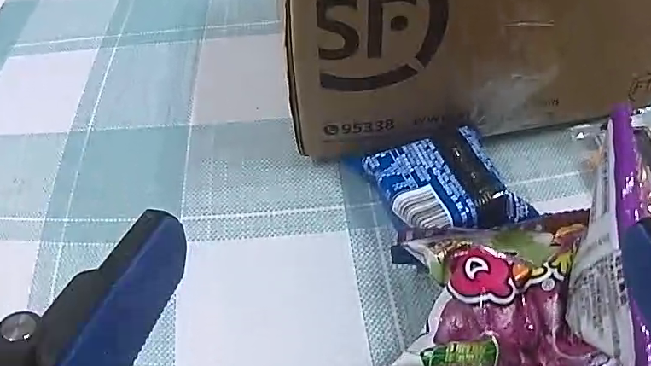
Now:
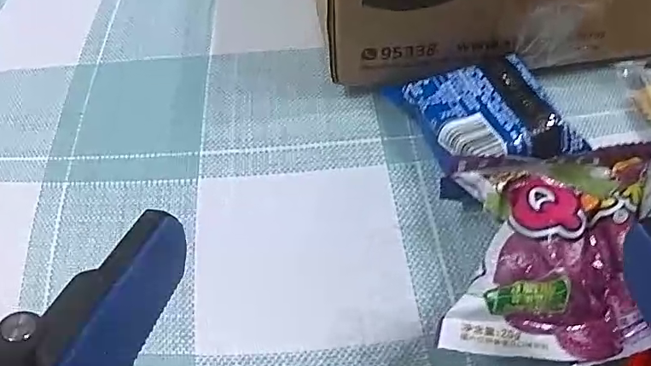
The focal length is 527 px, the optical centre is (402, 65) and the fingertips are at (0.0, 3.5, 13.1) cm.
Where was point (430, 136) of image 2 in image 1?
[386, 204]
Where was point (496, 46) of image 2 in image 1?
[450, 118]
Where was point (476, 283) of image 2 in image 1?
[418, 342]
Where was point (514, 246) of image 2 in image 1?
[452, 309]
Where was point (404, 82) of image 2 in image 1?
[364, 154]
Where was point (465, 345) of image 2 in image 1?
out of view
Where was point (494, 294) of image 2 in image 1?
[430, 353]
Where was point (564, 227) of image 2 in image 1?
[495, 294]
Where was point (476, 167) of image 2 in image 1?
[423, 237]
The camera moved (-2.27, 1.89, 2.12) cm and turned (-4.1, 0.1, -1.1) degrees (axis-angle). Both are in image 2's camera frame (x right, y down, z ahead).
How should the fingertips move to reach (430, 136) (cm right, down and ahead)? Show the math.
Match in image 1: (386, 204)
Lens distortion: small
Without the rotation = (386, 204) rotated by (4.1, -0.1, 1.1) degrees = (383, 164)
Shift in x = 383 - 430 = -47 px
Pixels from centre = 383 - 402 = -19 px
Depth = (focal length · move right - pixels from centre · move ahead) / shift = (527 · (-2.27) - (-19) · 2.12) / (-47) = (-1196.29 - (-40.28)) / (-47) = -1156.01 / (-47) = 24.6 cm
Right of the camera = (x - centre x) · depth / focal length = (430 - 402) · 24.6 / 527 = 1.3 cm
Down from the camera = (y - centre y) · depth / focal length = (136 - 65) · 24.6 / 527 = 3.3 cm
From the fingertips = (right, down, depth) - fingertips = (1.3, 3.3, 24.6) - (0.0, 3.5, 13.1) = (1.3, -0.2, 11.5) cm
Between the fingers? no
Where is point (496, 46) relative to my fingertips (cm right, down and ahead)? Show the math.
Match in image 1: (450, 118)
Lens distortion: small
Without the rotation = (450, 118) rotated by (4.1, -0.1, 1.1) degrees = (448, 81)
Shift in x = 448 - 496 = -48 px
Pixels from centre = 448 - 402 = 46 px
Depth = (focal length · move right - pixels from centre · move ahead) / shift = (527 · (-2.27) - 46 · 2.12) / (-48) = (-1196.29 - 97.52) / (-48) = -1293.81 / (-48) = 27.0 cm
Right of the camera = (x - centre x) · depth / focal length = (496 - 402) · 27.0 / 527 = 4.8 cm
Down from the camera = (y - centre y) · depth / focal length = (46 - 65) · 27.0 / 527 = -1.0 cm
From the fingertips = (right, down, depth) - fingertips = (4.8, -1.0, 27.0) - (0.0, 3.5, 13.1) = (4.8, -4.5, 13.9) cm
Between the fingers? no
